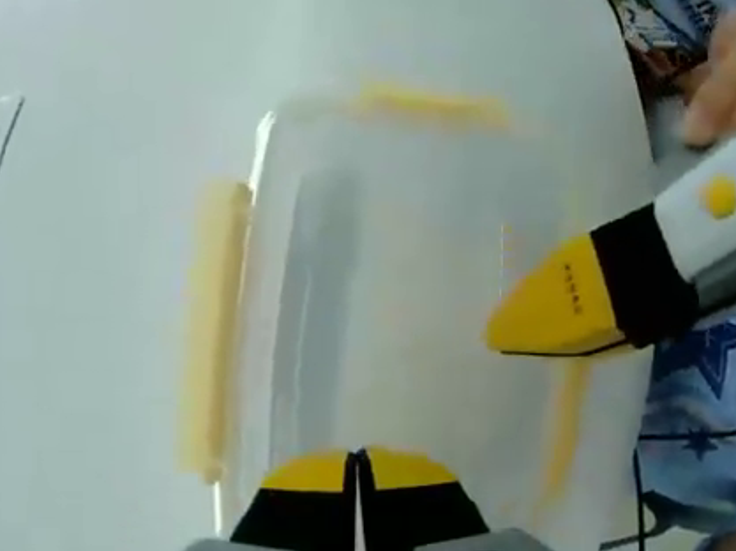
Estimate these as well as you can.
Input: i need the depth for the point at column 445, row 295
(Unit: mm)
Output: 203 millimeters
Input: Need depth of the point at column 486, row 484 from the camera. (Unit: mm)
Output: 192 millimeters
Input: Camera distance of the point at column 518, row 16, in mm?
Output: 229 millimeters
Input: So how far away from us is the point at column 59, row 182 in this picture, in mm?
Output: 203 millimeters
